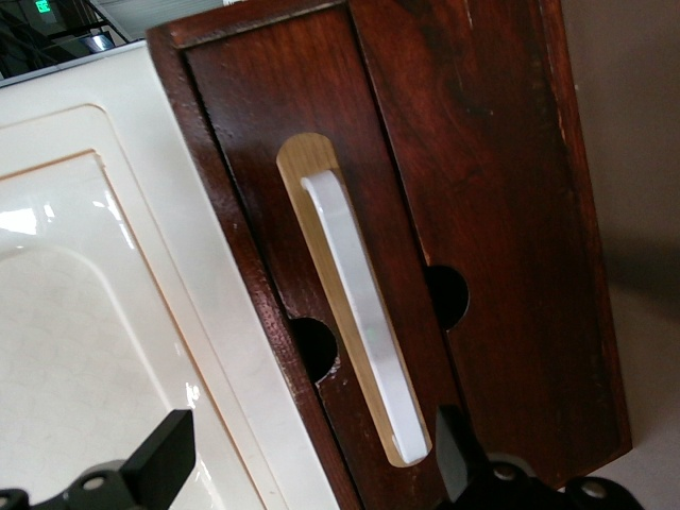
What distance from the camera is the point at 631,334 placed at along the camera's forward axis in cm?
25.8

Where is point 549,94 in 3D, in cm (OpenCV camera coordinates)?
(11.3, -9.2, 22.5)

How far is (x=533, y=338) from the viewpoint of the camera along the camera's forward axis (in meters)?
0.256

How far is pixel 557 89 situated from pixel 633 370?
0.613ft

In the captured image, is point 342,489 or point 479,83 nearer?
point 479,83

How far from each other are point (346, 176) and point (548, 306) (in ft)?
0.491

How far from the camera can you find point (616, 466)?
32.8 cm

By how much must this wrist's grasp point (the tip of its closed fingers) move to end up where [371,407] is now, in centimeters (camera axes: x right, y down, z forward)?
(2.9, 3.5, 8.1)

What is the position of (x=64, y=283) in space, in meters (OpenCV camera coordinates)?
(-0.136, 0.011, 0.200)

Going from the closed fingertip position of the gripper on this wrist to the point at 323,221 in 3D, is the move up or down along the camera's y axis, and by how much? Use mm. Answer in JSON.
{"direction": "up", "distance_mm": 70}

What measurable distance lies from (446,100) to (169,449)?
0.199 m

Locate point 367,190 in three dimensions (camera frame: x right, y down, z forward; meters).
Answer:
(0.013, -0.037, 0.217)

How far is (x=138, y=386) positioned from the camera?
0.218 m

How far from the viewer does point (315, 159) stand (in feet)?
0.674

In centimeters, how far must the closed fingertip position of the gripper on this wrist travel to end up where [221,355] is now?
8.0

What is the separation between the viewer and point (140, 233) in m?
0.201

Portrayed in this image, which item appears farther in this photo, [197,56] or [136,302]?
[136,302]

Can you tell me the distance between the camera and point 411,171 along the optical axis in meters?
0.218

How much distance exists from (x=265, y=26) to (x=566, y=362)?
10.35 inches

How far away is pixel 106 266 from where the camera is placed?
7.94 inches

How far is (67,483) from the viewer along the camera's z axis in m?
0.222

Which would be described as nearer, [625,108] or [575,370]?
[625,108]

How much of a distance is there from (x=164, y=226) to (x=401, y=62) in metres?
0.143

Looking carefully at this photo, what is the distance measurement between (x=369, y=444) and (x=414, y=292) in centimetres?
10.0

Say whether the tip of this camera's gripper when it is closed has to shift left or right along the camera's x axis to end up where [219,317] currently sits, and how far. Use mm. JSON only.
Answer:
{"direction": "left", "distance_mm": 54}

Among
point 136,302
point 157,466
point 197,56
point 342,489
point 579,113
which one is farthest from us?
point 342,489

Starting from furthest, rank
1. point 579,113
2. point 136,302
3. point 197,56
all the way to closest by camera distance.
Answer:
point 579,113 → point 136,302 → point 197,56
